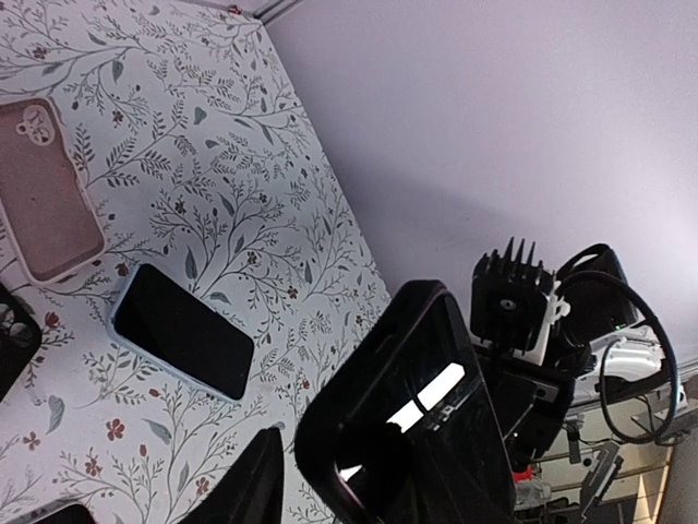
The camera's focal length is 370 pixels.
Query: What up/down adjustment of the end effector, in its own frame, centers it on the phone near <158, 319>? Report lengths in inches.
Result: 3.1 inches down
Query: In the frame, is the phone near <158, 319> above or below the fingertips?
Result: above
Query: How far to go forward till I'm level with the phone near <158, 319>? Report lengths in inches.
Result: 6.6 inches
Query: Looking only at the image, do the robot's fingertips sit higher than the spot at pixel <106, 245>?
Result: no
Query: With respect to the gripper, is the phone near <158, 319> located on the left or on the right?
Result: left
